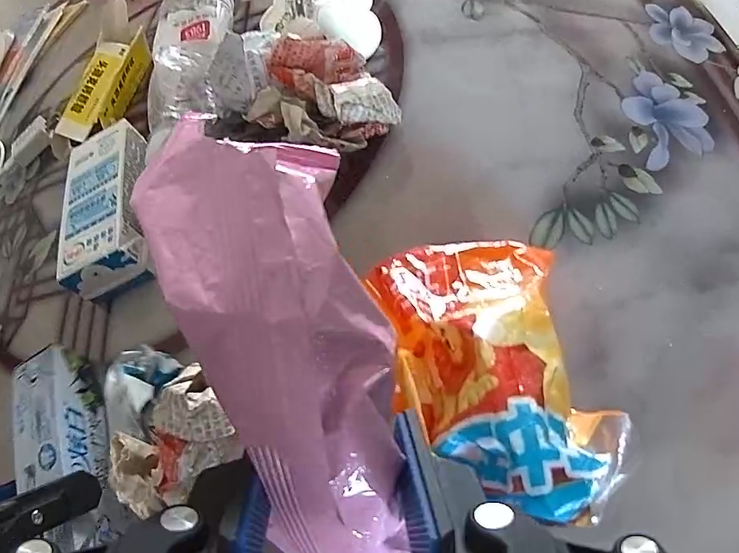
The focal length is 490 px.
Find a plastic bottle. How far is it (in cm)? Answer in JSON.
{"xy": [189, 41], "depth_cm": 28.9}
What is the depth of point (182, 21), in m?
0.299
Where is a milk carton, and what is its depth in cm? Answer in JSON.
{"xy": [101, 209], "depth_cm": 26.3}
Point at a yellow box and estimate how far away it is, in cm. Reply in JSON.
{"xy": [109, 80], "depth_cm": 32.8}
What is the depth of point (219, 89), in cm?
26.2
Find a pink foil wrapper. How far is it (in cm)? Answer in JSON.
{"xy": [261, 295], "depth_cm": 8.6}
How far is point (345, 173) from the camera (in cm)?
26.2
